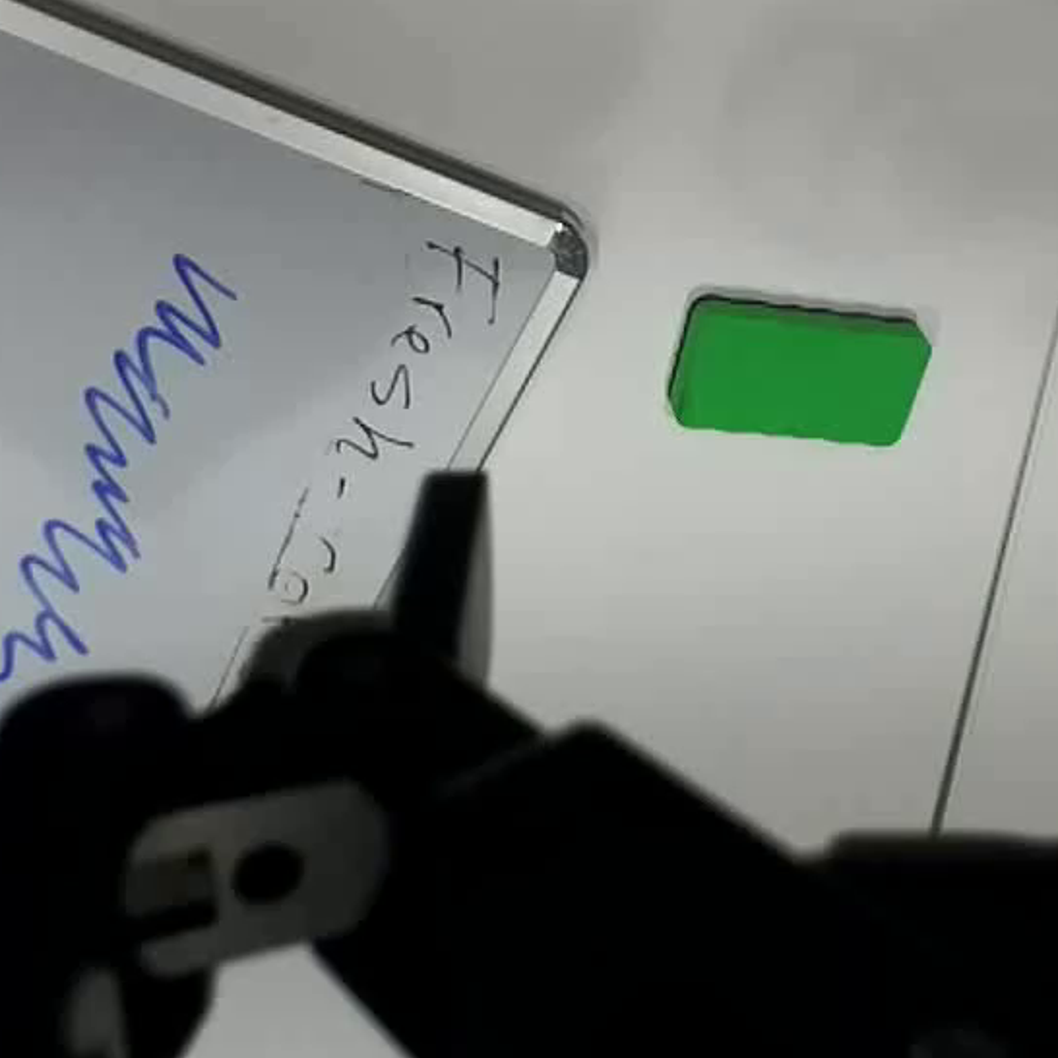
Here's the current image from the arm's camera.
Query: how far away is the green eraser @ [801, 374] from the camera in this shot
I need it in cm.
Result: 60.2
